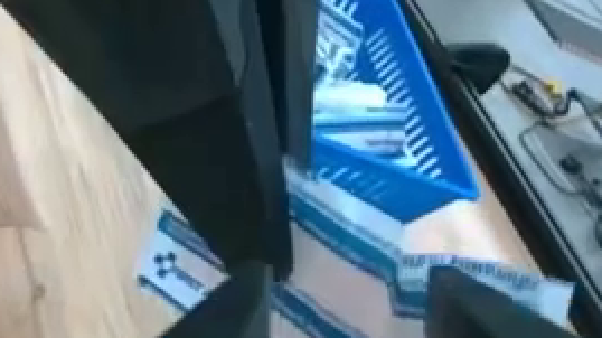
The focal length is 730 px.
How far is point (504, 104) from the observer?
3.17 m

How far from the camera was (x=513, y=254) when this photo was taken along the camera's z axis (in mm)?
442

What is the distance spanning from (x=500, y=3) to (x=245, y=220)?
4.16 metres

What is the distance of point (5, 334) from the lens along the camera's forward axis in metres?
0.21

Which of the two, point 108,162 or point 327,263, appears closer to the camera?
point 327,263

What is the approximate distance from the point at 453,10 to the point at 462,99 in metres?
3.12

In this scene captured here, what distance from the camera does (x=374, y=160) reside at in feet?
0.99

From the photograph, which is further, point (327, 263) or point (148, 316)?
point (148, 316)

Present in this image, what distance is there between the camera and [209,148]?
0.13m

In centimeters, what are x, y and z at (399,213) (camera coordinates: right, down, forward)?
(4.4, 2.0, 32.7)

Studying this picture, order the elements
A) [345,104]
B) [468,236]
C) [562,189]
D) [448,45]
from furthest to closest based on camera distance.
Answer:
[562,189], [448,45], [468,236], [345,104]

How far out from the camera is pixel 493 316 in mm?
86

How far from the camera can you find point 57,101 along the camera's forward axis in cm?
28.4

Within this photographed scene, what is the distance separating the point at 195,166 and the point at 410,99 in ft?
0.86

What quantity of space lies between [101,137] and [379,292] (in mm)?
185

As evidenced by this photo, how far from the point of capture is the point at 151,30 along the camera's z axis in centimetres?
12.4

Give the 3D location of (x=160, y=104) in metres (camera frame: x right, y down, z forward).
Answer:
(-0.025, -0.011, 0.128)

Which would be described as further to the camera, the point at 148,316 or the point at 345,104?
the point at 345,104

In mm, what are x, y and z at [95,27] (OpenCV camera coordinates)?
(-37, -25, 128)

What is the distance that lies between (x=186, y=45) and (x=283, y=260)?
0.140ft

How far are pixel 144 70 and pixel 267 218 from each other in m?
0.03

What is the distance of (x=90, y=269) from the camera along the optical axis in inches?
9.63

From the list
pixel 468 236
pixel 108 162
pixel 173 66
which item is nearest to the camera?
pixel 173 66
